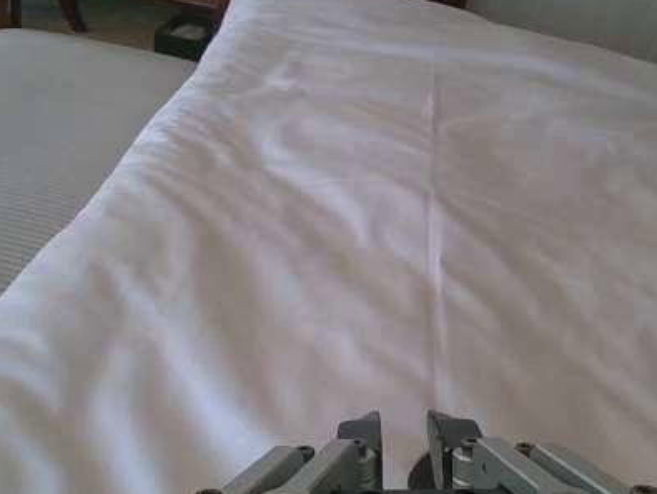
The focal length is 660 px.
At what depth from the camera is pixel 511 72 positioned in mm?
970

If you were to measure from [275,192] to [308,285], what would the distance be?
0.483 feet

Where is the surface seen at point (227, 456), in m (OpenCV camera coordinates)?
(-0.054, 0.112, 0.348)

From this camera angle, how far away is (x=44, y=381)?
37.5cm

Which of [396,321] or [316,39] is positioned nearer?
[396,321]

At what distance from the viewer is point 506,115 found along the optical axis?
0.825 metres

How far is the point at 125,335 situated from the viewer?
415 millimetres

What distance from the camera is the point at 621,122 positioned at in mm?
878

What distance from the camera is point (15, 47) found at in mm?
1221

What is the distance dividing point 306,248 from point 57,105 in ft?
2.278

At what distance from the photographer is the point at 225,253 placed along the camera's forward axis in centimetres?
50.8

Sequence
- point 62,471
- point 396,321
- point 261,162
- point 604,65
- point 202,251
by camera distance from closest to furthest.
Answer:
point 62,471 → point 396,321 → point 202,251 → point 261,162 → point 604,65

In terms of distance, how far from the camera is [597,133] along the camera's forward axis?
2.717 feet

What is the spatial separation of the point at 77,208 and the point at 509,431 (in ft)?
2.064

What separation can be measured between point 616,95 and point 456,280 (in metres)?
0.642

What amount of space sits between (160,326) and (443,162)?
0.366 m

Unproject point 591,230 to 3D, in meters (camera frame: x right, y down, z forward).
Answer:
(0.255, -0.016, 0.622)

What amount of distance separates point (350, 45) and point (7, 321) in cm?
68.3

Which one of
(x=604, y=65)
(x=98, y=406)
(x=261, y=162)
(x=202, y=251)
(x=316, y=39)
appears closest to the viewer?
(x=98, y=406)

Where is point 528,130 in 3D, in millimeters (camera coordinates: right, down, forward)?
(245, -142, 797)

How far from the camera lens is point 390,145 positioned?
2.280 feet

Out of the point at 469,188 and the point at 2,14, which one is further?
the point at 2,14

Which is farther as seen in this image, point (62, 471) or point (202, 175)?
point (202, 175)
